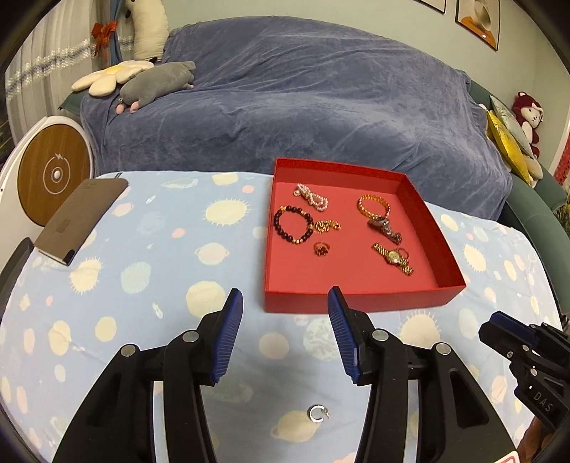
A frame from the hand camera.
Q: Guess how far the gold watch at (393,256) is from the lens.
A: Looking through the camera, the gold watch at (393,256) is about 10.8 in away.
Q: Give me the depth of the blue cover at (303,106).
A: Measured from the camera, the blue cover at (303,106) is 28.3 in away.
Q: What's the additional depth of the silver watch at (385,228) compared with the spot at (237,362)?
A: The depth of the silver watch at (385,228) exceeds that of the spot at (237,362) by 4.7 in.
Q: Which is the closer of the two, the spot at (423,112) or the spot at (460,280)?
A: Between the spot at (423,112) and the spot at (460,280), the lens is nearest to the spot at (460,280).
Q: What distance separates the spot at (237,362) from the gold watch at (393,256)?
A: Measured in 3D, the distance from the spot at (237,362) to the gold watch at (393,256) is 9.1 in.
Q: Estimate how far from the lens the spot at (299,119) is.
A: In camera coordinates, the spot at (299,119) has a depth of 27.3 in.
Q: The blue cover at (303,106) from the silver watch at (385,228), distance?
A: Measured point to point, the blue cover at (303,106) and the silver watch at (385,228) are 25.3 in apart.
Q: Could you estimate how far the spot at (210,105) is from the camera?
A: The distance between the lens and the spot at (210,105) is 27.6 in.
